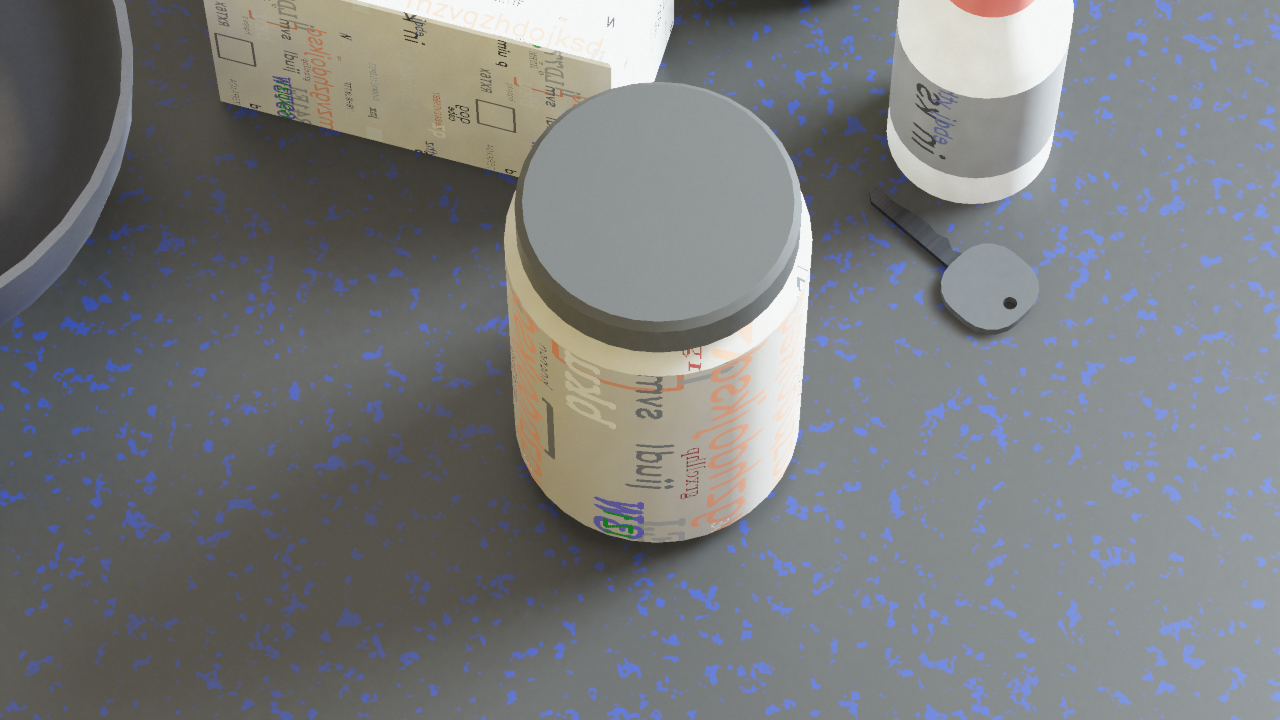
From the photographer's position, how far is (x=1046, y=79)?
118.1 cm

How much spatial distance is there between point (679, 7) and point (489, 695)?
0.226 meters

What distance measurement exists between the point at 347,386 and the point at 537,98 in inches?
3.84

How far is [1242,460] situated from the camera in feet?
3.909

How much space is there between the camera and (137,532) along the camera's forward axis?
118.1cm

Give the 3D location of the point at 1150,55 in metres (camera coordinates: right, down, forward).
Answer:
(0.150, -0.089, 1.252)

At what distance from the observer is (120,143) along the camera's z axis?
115.6cm

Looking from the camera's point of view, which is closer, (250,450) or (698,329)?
(698,329)

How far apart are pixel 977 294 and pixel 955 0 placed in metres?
0.097

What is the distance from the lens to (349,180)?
1.233 m

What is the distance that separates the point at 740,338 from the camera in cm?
108.6

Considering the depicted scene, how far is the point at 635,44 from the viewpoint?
1.195 metres

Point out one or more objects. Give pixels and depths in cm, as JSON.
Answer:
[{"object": "key", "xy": [971, 273], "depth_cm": 121.6}]

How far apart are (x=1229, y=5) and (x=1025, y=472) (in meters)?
0.167

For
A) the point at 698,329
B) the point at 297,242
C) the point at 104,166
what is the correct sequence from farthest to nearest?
the point at 297,242, the point at 104,166, the point at 698,329

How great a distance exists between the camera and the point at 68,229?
3.743 feet

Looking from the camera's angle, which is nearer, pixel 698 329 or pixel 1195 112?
pixel 698 329

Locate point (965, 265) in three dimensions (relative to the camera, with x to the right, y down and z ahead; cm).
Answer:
(9.3, -2.7, 121.7)
